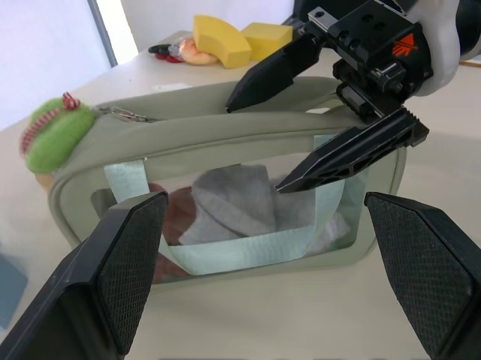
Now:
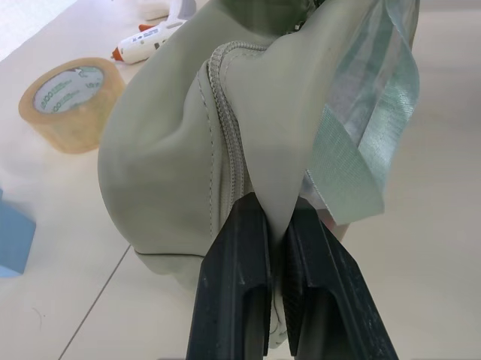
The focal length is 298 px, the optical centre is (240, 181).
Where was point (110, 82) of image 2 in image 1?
hidden
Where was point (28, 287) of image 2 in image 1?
hidden
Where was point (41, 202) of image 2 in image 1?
[37, 259]
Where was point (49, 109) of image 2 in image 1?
hidden
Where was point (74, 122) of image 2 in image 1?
hidden
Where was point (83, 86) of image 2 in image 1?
hidden
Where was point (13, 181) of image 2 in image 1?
[13, 234]
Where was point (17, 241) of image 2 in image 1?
[9, 296]
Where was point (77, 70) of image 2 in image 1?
hidden
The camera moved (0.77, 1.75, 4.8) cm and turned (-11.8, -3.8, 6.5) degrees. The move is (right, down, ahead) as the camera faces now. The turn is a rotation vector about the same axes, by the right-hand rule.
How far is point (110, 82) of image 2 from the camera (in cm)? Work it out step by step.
Same point in image 1: hidden, so can't triangulate
Depth by eye: about 30.5 cm
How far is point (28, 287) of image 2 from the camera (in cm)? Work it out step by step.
Same point in image 1: hidden, so can't triangulate
Depth by eye: about 23.5 cm
